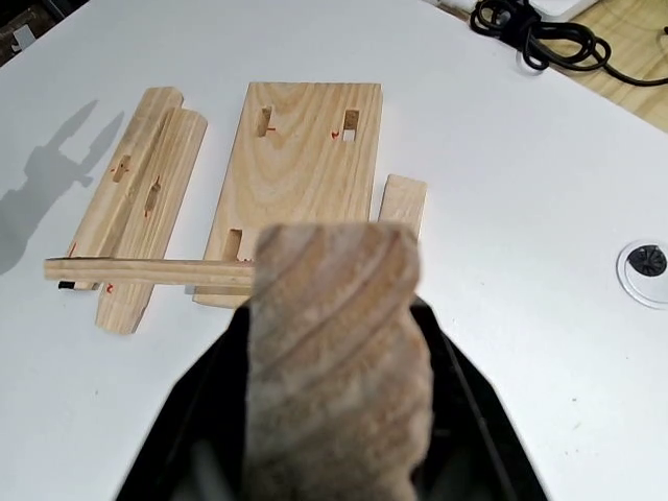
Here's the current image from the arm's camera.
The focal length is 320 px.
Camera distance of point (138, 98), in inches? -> 14.9
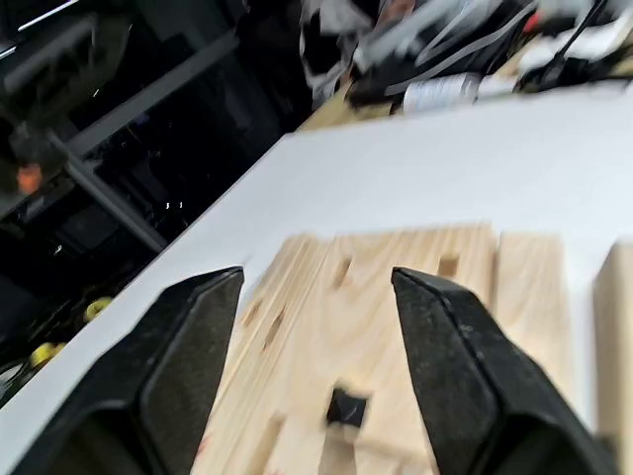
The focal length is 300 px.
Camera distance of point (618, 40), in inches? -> 13.2
